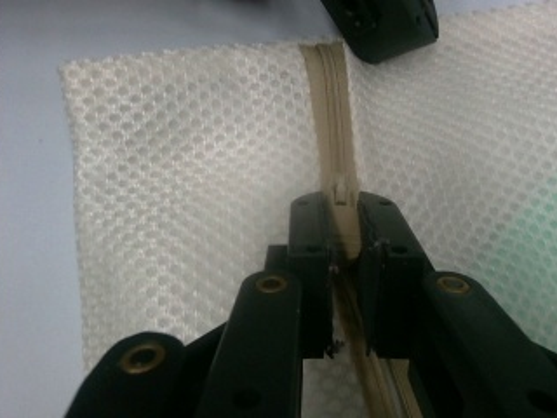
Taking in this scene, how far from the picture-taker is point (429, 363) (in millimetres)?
66

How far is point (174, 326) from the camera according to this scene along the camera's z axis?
0.102 m

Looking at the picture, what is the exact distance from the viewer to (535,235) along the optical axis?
4.55 inches

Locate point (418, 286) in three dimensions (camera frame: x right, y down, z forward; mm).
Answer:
(27, 15, 71)

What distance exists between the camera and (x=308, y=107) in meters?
0.112

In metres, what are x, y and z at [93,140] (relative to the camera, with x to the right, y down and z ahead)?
(-0.059, -0.022, 0.125)

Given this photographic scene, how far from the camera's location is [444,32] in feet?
0.448

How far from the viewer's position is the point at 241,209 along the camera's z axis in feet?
0.396

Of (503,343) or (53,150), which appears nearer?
(503,343)

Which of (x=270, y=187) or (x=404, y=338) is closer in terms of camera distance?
(x=404, y=338)

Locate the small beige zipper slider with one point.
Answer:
[340,188]

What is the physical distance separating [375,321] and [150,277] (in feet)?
0.228

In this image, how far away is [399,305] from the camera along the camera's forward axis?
0.073 m

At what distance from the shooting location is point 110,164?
0.124 meters

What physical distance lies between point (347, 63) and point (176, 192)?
0.222 feet

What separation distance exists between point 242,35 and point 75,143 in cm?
6.9

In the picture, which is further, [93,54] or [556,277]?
[93,54]

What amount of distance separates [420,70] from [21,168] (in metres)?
0.140
